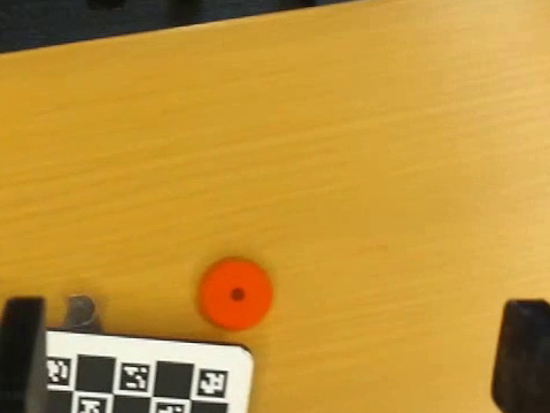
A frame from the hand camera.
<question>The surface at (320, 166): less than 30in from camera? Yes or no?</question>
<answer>yes</answer>
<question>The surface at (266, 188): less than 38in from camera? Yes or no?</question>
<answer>yes</answer>
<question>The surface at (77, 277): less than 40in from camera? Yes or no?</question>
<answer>yes</answer>
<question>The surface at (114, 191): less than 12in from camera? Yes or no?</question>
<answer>no</answer>
